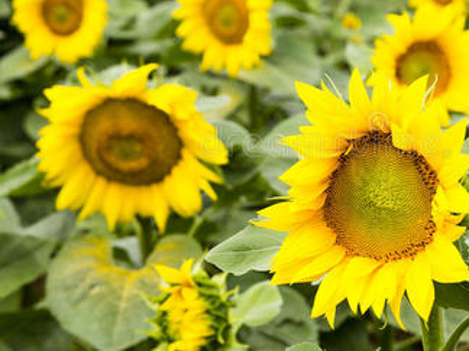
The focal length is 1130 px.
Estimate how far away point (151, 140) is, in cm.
122.4
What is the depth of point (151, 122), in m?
1.212
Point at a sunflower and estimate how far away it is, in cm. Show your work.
Pixel: (372, 198)
Opposite edges: (361, 311), (384, 80)
Span in the image = √((384 - 361)² + (311 - 80)²) = 232 px
Physical span ≈ 16.8 cm
Depth = focal length × physical span / span in the image = 1130 × 16.8 / 232 = 81.8 cm
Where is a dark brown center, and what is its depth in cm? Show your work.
Pixel: (131, 142)
Opposite edges: (81, 124), (180, 159)
Span in the image = √((180 - 81)² + (159 - 124)²) = 105 px
Physical span ≈ 11.3 cm
Depth = focal length × physical span / span in the image = 1130 × 11.3 / 105 = 121.6 cm
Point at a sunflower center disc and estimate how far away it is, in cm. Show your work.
Pixel: (381, 200)
Opposite edges: (372, 132), (390, 259)
Span in the image = √((390 - 372)² + (259 - 132)²) = 128 px
Physical span ≈ 9.3 cm
Depth = focal length × physical span / span in the image = 1130 × 9.3 / 128 = 82.1 cm
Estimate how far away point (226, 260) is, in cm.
87.2
